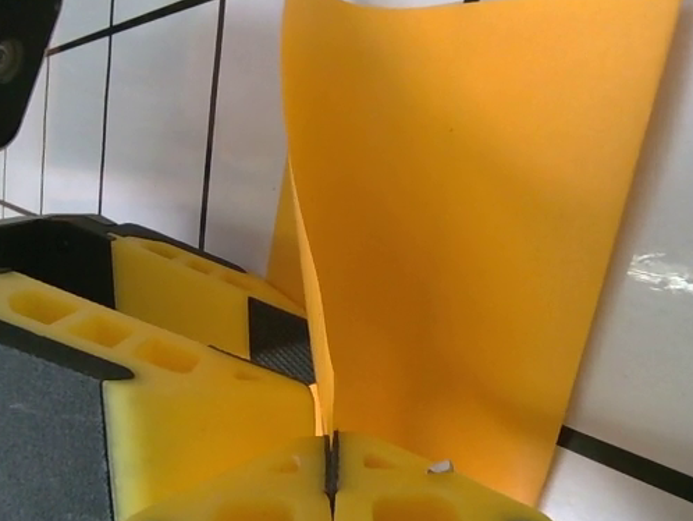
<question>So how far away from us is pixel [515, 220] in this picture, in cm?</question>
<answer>10.6 cm</answer>
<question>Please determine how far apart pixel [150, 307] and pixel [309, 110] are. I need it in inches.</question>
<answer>2.6 in</answer>
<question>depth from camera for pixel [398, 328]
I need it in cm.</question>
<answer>12.6 cm</answer>
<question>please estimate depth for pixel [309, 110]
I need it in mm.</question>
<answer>142 mm</answer>
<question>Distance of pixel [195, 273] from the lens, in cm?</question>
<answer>14.0 cm</answer>
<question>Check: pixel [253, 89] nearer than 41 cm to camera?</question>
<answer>Yes</answer>
